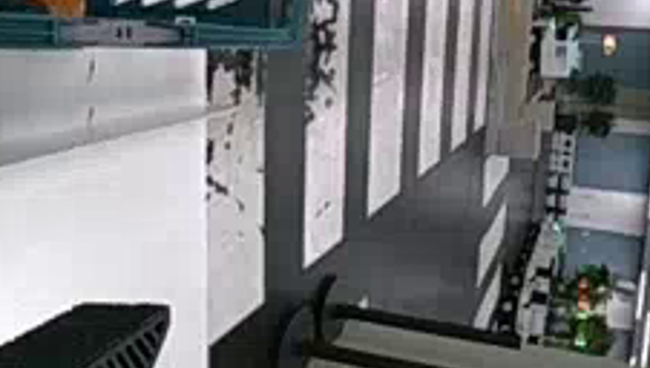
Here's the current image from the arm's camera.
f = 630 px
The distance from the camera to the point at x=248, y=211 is 221 cm.
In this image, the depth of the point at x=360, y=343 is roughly 324 cm.
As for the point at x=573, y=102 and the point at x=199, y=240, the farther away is the point at x=573, y=102.
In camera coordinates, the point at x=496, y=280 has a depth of 878 cm.
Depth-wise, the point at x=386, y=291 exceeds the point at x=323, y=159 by 115 cm.
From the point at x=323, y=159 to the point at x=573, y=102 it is 1281 cm.
